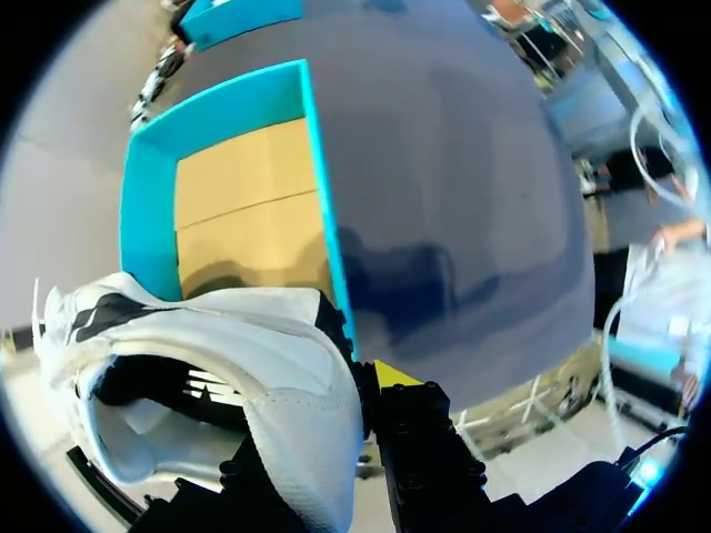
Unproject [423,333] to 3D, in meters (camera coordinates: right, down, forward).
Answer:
(0.115, 0.101, 0.364)

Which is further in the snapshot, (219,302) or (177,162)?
(177,162)

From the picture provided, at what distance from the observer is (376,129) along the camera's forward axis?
1.136 ft

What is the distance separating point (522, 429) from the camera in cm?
123.1

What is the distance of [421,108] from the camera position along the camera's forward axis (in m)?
0.347

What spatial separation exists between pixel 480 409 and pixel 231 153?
1767mm

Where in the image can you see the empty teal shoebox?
[150,179]

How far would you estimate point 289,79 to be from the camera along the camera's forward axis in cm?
22.9

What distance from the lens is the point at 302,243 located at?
1.134 ft

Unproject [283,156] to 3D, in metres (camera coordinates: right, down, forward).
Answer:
(-0.114, -0.189, 0.338)

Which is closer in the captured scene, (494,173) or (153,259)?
(153,259)

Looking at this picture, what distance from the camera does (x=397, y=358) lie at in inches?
14.32

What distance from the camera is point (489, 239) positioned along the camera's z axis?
362 millimetres

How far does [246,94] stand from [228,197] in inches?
6.74

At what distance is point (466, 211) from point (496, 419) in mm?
1668

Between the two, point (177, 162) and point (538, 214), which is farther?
point (538, 214)

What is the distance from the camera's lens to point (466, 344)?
14.50 inches

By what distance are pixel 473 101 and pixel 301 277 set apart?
49.3 cm
